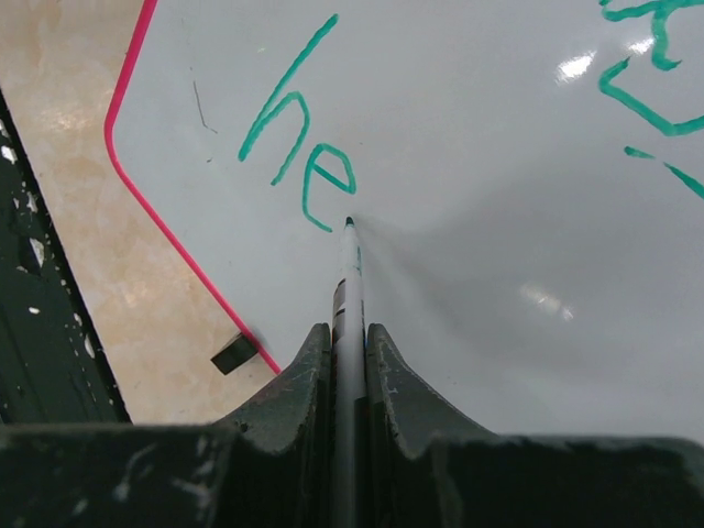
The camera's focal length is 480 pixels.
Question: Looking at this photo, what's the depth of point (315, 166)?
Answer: The depth is 7.5 in.

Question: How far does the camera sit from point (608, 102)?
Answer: It's about 4.8 in away.

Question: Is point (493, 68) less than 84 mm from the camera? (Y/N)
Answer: N

